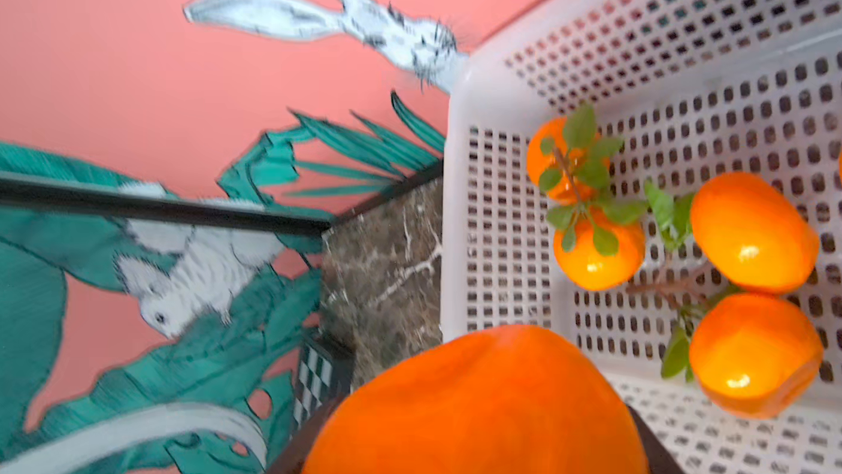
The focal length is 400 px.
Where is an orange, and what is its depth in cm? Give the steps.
Location: (757, 349)
Edges: (709, 399), (799, 309)
Span in the image = sqrt((799 - 709)^2 + (399 - 309)^2) = 127 px
True span: about 5.9 cm
Depth = focal length * true span / span in the image = 400 * 5.9 / 127 = 18.6 cm
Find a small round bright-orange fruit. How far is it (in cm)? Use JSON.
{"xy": [757, 242], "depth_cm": 19.6}
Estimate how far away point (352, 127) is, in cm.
46.3
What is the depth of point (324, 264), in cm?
74.0
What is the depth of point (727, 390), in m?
0.193
